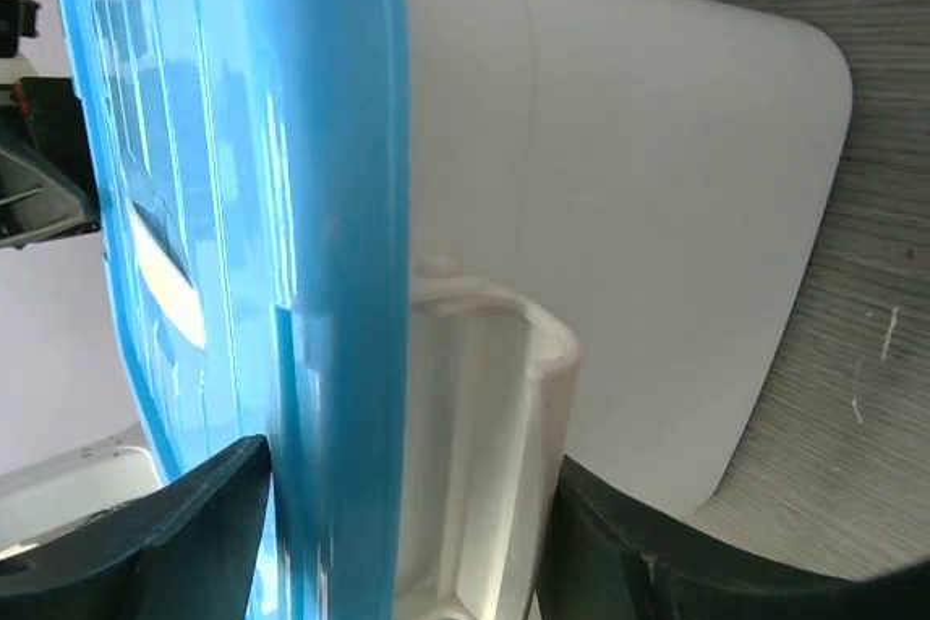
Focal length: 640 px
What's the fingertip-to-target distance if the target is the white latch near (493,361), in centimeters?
4.3
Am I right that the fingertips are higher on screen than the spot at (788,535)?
yes
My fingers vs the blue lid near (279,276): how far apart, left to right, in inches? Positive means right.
-0.7
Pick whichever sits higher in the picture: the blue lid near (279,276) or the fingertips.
the blue lid near (279,276)
